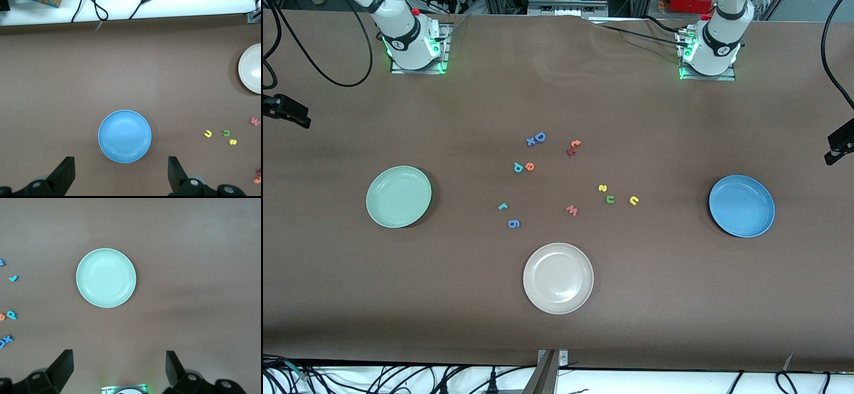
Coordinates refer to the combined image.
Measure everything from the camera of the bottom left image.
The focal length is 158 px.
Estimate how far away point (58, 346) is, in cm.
60.6
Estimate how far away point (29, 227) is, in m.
0.50
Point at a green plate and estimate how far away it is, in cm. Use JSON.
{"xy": [106, 277], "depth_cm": 54.4}
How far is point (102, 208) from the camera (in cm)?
49.5
